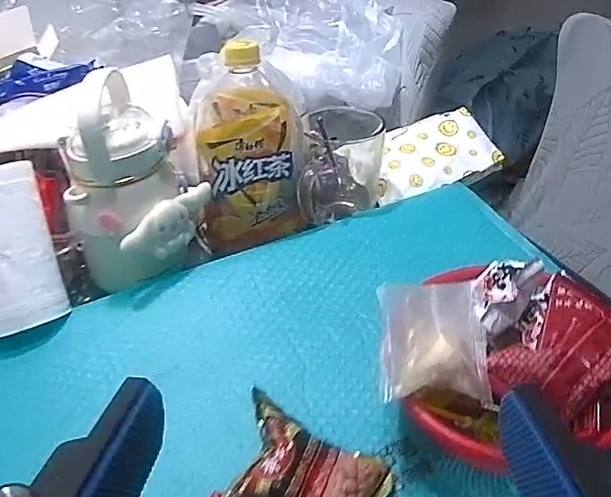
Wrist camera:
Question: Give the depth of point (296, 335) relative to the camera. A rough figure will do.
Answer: 17 in.

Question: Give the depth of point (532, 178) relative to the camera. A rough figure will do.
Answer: 30 in.

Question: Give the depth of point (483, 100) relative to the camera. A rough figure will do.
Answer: 65 in.

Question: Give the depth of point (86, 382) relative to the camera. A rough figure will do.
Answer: 15 in.

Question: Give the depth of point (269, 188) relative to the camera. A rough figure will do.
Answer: 19 in.

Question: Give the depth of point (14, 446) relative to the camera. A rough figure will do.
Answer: 13 in.

